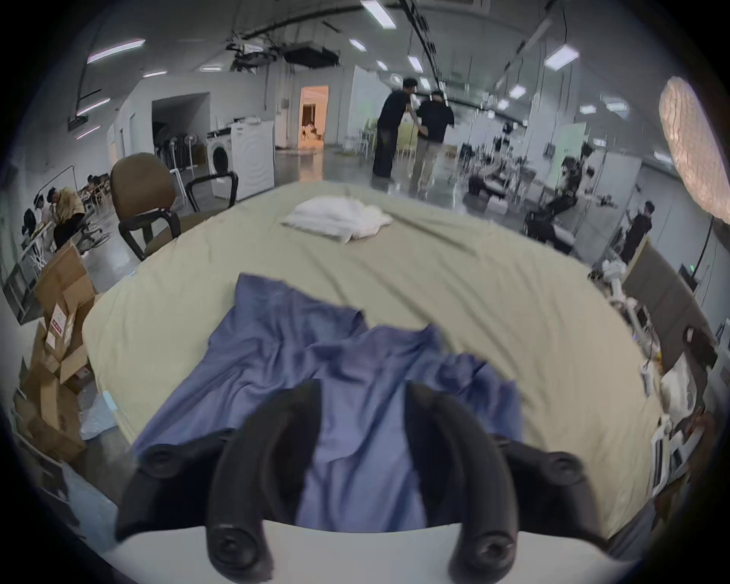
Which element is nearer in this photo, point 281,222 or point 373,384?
point 373,384

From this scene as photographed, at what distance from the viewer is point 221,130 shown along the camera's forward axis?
1425mm

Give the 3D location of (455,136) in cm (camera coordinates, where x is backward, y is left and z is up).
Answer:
(-472.5, -255.2, 442.5)

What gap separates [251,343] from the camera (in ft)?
0.86

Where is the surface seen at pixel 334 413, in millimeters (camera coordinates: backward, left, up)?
(-227, 37, -143)

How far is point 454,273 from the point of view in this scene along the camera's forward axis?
1.556ft

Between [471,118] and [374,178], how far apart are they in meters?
4.06

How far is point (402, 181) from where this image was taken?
11.043ft

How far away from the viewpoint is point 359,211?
0.60 metres

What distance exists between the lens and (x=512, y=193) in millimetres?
3347

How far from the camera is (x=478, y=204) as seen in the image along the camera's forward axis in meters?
2.94

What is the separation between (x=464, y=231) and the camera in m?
0.69

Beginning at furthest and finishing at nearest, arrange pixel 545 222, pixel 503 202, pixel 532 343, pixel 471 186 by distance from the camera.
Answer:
pixel 471 186 → pixel 503 202 → pixel 545 222 → pixel 532 343

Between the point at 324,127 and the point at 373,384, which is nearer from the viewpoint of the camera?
the point at 373,384

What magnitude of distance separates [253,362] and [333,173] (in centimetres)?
384.2

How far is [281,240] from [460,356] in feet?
1.53

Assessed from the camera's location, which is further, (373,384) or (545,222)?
(545,222)

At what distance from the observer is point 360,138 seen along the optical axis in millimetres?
5311

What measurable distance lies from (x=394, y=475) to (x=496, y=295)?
414 mm

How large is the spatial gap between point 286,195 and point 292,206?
133mm

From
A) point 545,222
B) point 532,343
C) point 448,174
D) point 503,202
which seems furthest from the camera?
point 448,174

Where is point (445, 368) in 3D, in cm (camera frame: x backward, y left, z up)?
(-27.0, -10.9, -10.4)

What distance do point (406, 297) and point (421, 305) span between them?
1.21 inches
